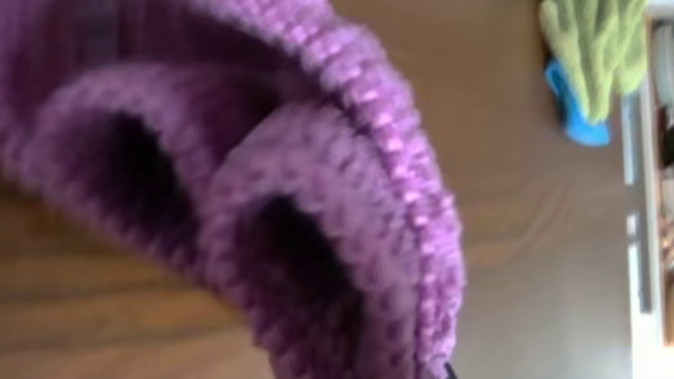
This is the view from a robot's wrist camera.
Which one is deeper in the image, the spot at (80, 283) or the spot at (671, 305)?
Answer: The spot at (671, 305).
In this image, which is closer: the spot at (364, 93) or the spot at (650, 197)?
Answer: The spot at (364, 93).
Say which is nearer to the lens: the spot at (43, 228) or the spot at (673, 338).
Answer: The spot at (43, 228).
